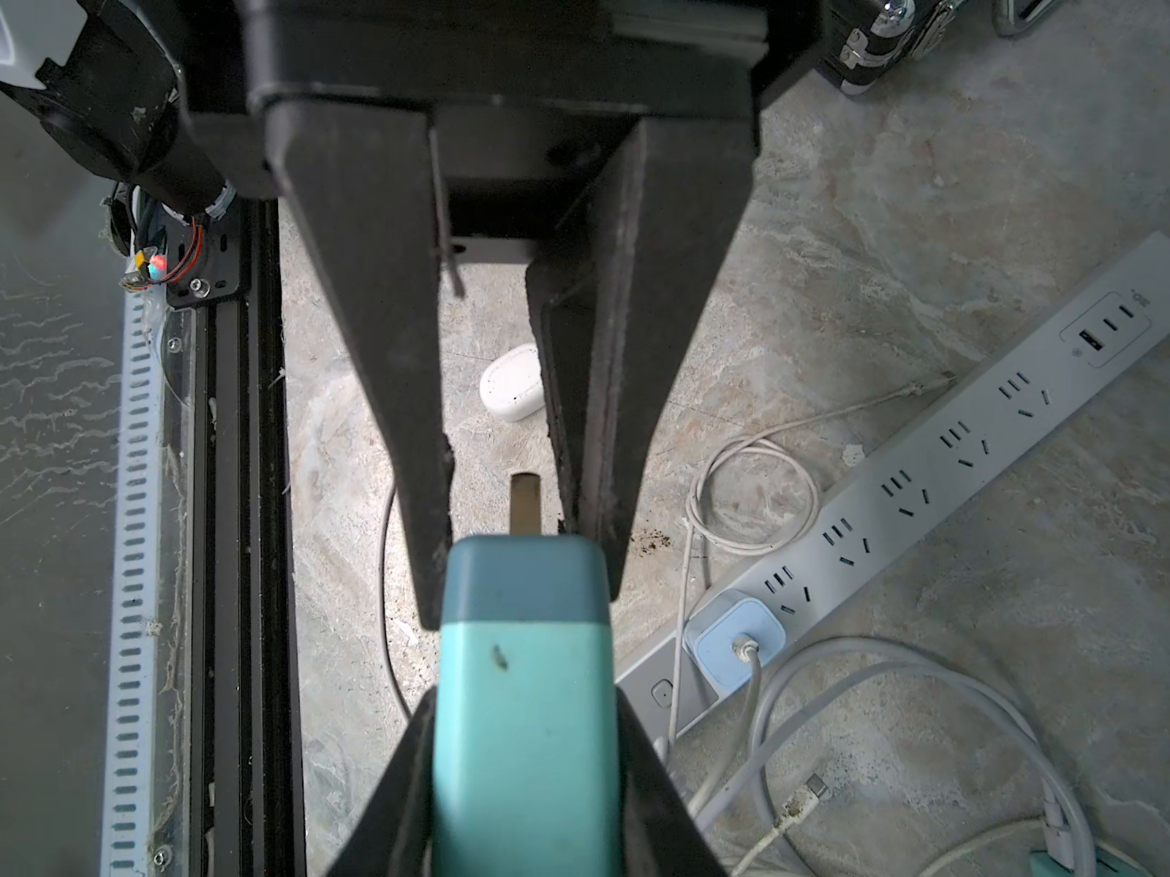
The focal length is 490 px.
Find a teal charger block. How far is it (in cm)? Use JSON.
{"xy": [524, 720], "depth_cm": 7.2}
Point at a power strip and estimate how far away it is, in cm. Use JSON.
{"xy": [1031, 385], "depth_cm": 28.4}
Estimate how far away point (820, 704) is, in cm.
29.9
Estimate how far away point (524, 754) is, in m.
0.070
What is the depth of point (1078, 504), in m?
0.295
